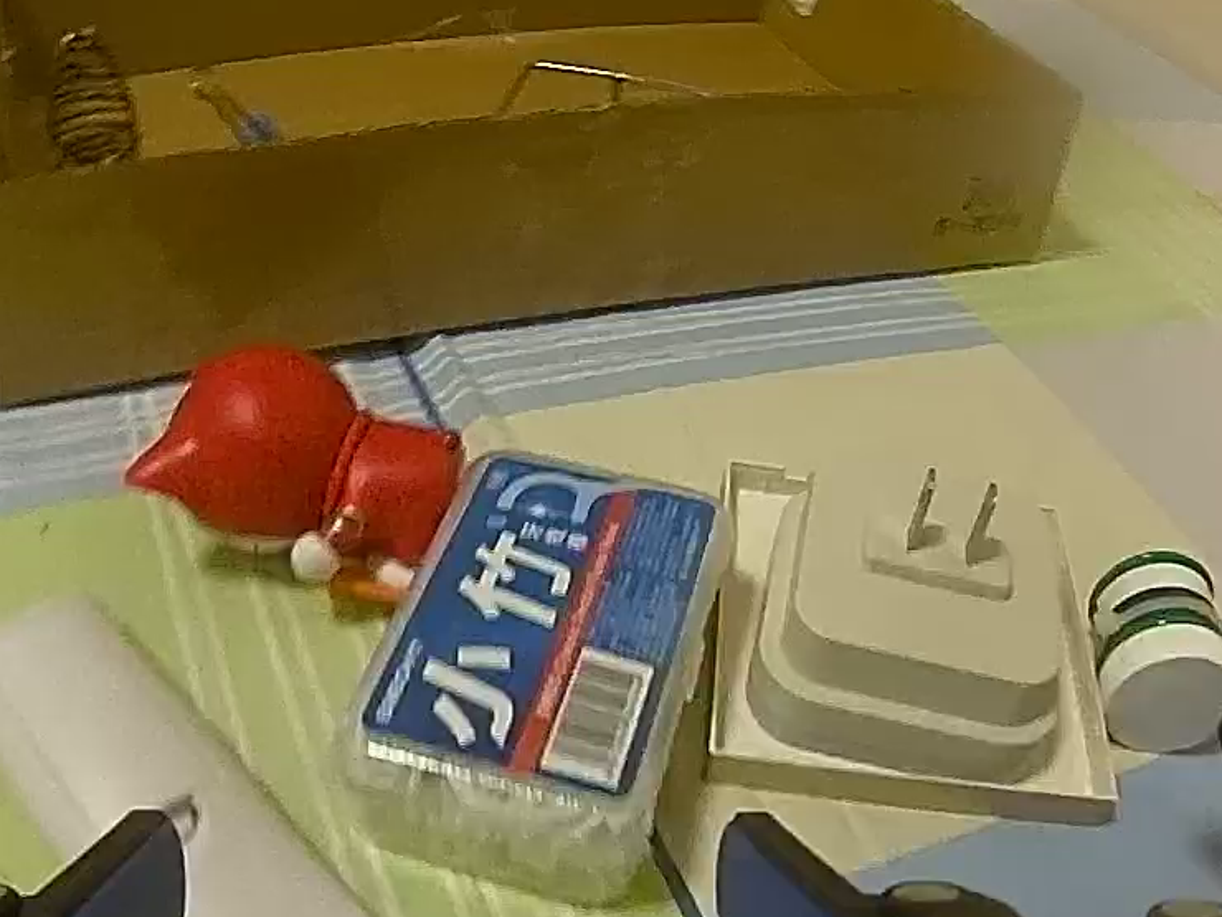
what depth is the blue label at
I need it in centimeters.

~22 centimetres

How wide is the blue label from the gripper's point of view in centimeters?

~5 centimetres

Depth estimate for the red figurine, please. I need it in centimeters.

~25 centimetres

